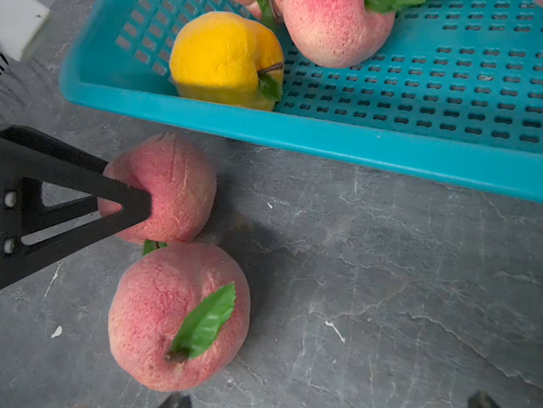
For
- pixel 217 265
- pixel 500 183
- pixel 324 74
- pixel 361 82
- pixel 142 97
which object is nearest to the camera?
pixel 500 183

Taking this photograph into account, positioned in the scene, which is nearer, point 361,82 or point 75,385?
point 361,82

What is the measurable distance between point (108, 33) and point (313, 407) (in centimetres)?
25.2

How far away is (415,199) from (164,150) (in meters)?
0.158

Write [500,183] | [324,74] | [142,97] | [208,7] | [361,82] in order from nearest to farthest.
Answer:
1. [500,183]
2. [142,97]
3. [361,82]
4. [324,74]
5. [208,7]

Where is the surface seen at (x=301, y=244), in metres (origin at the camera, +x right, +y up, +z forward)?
(0.022, -0.024, 0.245)

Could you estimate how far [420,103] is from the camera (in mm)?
225

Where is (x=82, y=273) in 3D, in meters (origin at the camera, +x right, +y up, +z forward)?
(-0.153, -0.051, 0.341)

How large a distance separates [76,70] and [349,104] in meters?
0.175

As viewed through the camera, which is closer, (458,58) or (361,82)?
(458,58)

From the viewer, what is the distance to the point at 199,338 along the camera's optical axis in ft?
0.673

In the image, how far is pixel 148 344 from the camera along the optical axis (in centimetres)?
19.8

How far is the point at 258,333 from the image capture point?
0.242 meters

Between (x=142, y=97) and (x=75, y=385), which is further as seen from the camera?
(x=75, y=385)

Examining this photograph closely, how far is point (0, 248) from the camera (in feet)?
0.602

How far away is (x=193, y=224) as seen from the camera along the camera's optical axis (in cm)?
25.2

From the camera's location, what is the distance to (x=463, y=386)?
177 millimetres

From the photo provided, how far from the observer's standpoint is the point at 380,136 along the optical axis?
0.122 meters

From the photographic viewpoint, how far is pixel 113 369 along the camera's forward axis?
0.292 meters

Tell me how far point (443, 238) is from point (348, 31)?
0.129 metres

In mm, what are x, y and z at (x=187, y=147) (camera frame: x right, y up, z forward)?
(-53, 35, 248)

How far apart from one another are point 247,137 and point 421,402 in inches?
5.89

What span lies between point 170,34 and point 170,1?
23 millimetres
